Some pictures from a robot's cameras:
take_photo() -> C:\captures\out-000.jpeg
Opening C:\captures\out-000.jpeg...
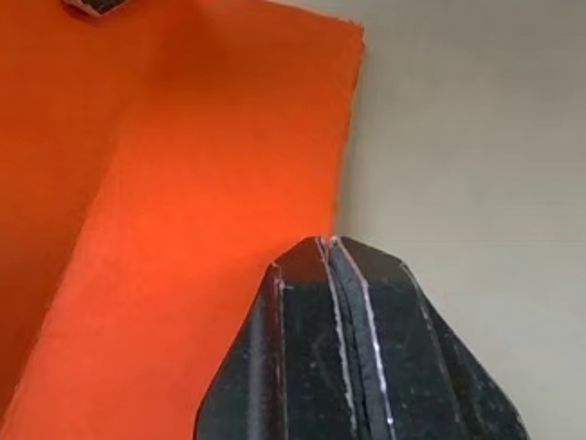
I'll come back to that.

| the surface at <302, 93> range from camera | 5in |
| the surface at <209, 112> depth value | 5in |
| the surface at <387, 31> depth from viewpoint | 5in |
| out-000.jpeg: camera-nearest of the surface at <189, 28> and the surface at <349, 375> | the surface at <349, 375> |
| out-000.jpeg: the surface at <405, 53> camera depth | 5in |
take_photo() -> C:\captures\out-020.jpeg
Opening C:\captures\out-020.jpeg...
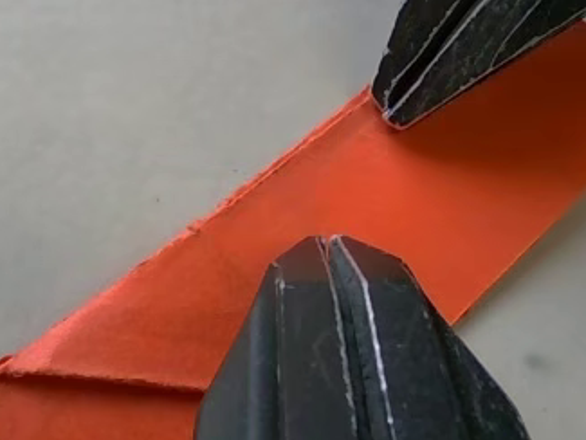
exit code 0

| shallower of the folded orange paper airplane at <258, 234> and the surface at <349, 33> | the folded orange paper airplane at <258, 234> |
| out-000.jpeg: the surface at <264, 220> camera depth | 4in |
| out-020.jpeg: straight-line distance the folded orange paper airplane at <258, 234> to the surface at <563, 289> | 2in |
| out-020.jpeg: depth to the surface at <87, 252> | 4in |
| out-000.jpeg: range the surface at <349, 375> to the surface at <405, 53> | 3in |
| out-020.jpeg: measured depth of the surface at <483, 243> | 4in |
